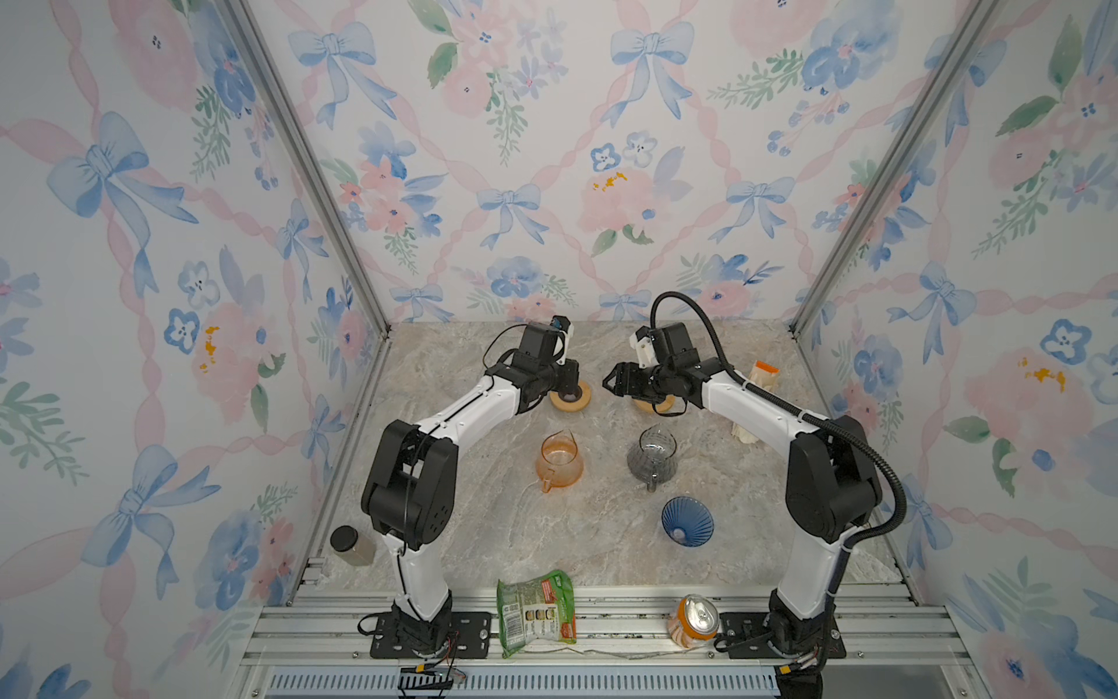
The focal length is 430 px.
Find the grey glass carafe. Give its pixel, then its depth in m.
(651, 461), 0.883 m
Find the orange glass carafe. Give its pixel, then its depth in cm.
(560, 466), 95.1 cm
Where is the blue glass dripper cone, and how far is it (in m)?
(686, 521), 0.844 m
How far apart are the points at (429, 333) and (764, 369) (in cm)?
86.9
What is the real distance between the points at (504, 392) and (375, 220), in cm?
63.4
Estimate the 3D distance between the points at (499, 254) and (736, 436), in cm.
71.8
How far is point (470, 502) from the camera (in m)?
0.908
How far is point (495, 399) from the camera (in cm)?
62.7
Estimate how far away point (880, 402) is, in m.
0.950
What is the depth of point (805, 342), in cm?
126.3
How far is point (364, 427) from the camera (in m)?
1.038
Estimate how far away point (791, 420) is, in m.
0.549
